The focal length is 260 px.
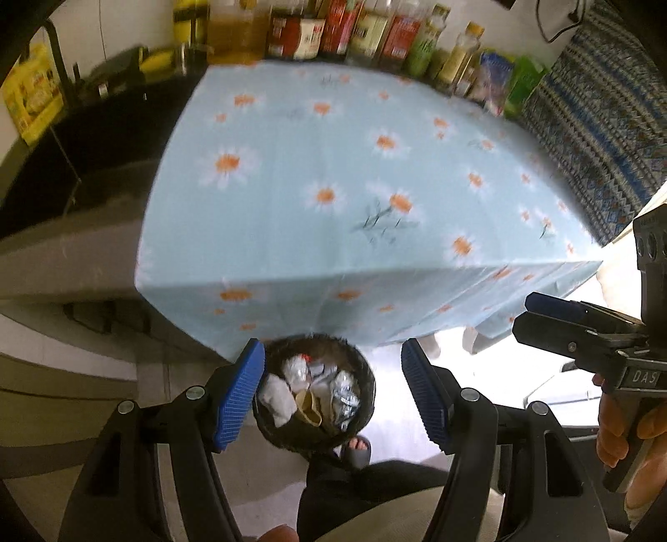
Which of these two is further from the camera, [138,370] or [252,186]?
[138,370]

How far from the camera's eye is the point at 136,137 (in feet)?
1.141

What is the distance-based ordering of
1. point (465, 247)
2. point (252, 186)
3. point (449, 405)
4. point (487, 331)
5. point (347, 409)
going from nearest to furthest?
point (449, 405) < point (252, 186) < point (465, 247) < point (347, 409) < point (487, 331)

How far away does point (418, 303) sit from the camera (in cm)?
32.8

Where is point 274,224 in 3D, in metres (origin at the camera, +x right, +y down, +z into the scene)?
(-0.049, -0.044, 0.202)

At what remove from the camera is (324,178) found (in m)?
0.233

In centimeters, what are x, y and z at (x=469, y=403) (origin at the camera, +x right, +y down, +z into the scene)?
(4.4, 4.1, 6.9)

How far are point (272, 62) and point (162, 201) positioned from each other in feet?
1.177

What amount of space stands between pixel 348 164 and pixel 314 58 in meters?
0.323

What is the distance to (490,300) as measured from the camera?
41.1 cm

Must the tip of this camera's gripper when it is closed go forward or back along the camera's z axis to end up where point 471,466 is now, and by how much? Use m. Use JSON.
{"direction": "back", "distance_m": 0.085}

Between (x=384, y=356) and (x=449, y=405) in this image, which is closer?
(x=449, y=405)

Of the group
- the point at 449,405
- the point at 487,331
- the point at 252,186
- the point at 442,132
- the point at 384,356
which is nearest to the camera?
the point at 449,405

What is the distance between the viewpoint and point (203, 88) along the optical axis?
26.9cm

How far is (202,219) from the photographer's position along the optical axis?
0.189 m

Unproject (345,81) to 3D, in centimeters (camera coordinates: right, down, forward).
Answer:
(1.8, -33.4, 34.2)

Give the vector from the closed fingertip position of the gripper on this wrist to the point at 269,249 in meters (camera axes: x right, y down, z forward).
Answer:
(-0.050, -0.057, 0.061)

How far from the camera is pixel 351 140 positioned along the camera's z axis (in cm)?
26.7

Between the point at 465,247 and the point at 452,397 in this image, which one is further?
the point at 465,247

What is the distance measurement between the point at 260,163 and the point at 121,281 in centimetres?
16.7

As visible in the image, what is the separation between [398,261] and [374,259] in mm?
22

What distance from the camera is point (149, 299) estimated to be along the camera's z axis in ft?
0.576

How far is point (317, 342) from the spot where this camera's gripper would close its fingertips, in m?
0.410

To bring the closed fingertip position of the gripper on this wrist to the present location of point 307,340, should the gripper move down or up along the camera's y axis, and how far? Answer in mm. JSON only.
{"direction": "down", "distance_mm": 90}

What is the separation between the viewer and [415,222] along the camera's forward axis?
236mm

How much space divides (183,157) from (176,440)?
0.844 ft

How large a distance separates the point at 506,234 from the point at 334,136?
24.2cm
